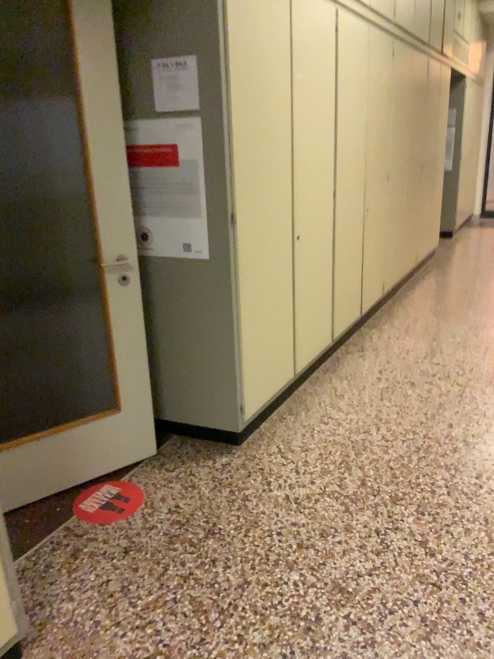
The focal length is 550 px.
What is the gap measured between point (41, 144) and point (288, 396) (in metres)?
1.84

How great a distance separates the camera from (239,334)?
258cm

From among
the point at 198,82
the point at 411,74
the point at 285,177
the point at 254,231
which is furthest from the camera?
the point at 411,74

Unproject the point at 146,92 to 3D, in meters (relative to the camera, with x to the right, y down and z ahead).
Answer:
(-0.42, -0.96, 2.30)

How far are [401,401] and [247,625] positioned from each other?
67.1 inches

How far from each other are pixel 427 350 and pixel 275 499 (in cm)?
194

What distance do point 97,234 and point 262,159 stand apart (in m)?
0.85

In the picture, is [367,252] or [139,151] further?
[367,252]

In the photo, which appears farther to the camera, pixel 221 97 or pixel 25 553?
pixel 221 97

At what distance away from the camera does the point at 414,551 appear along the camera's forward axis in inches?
79.1

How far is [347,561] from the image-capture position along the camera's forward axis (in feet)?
6.46

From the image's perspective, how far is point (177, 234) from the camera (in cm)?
246

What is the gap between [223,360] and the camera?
8.45 feet

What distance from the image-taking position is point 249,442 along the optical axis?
2.75 metres

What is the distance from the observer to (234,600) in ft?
5.95

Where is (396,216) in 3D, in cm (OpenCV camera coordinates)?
(134, -95, 492)

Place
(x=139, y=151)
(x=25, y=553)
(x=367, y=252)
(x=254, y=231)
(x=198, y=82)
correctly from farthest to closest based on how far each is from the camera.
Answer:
(x=367, y=252) → (x=254, y=231) → (x=139, y=151) → (x=198, y=82) → (x=25, y=553)

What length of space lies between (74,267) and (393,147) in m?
3.10

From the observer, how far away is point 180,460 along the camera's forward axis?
8.67 feet

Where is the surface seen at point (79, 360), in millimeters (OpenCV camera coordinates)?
(-869, 199, 2877)

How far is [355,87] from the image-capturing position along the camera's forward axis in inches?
142

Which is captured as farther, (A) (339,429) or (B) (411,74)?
(B) (411,74)

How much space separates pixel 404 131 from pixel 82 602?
4.44m
